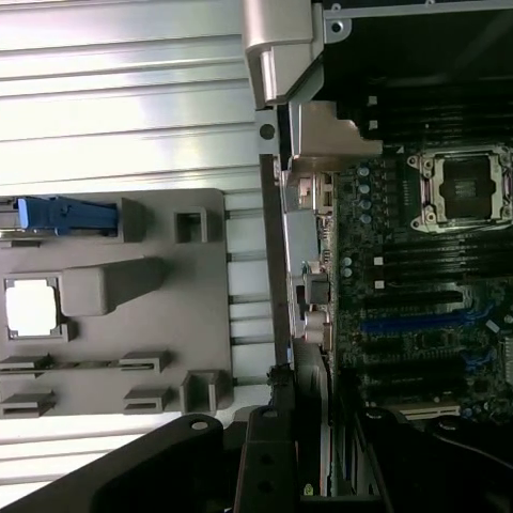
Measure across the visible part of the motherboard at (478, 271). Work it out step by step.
True size ≈ 29.7 cm
Opposite edges: (470, 92), (486, 419)
Size in pixels = √((486 − 470)² + (419 − 92)²) = 327 px
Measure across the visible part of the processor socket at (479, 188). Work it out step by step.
True size ≈ 8.1 cm
Opposite edges: (421, 192), (512, 186)
Size in pixels = √((512 − 421)² + (192 − 186)²) = 91 px
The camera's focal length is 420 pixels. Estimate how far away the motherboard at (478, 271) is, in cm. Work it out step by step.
Distance = focal length × true size ÷ size in pixels = 420 × 29.7 ÷ 327 = 38.1 cm
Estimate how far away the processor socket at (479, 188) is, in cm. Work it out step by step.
Distance = focal length × true size ÷ size in pixels = 420 × 8.1 ÷ 91 = 37.4 cm
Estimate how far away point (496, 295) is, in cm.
38.1
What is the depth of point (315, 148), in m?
0.123
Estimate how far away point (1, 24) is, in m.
0.379
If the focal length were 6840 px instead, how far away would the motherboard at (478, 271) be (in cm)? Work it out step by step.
Distance = focal length × true size ÷ size in pixels = 6840 × 29.7 ÷ 327 = 621.2 cm
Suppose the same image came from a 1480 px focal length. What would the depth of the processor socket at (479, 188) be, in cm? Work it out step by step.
Distance = focal length × true size ÷ size in pixels = 1480 × 8.1 ÷ 91 = 131.7 cm
